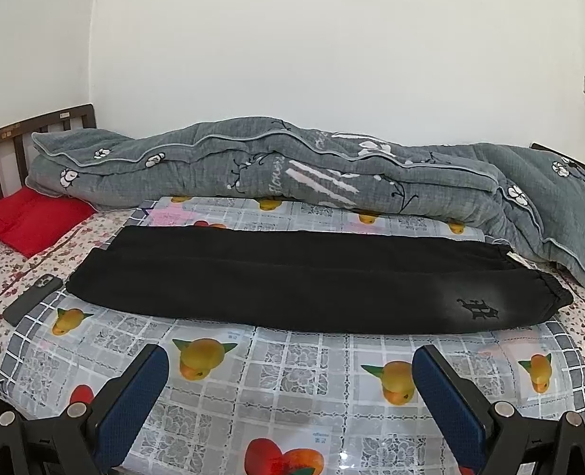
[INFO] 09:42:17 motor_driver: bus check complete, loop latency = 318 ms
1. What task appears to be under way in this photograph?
Folding a dark garment.
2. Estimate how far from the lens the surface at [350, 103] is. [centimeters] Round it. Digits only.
90
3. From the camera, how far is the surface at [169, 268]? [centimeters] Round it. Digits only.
46
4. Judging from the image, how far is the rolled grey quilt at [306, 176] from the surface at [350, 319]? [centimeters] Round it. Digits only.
40
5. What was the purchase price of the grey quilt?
The photo cannot show that.
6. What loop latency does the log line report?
The log line reports a loop latency of 318 ms.
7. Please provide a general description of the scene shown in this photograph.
A dark garment lies folded lengthwise on a sheet with a newspaper-like pattern and printed fruit, on what appears to be a bed. Behind it is a bulky grey quilt set against a plain white wall, with a red item at the left. Two dark gripper fingers extend into the view from the lower corners.
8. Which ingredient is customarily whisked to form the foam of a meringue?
Egg whites.
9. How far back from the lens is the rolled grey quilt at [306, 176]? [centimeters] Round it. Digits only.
69
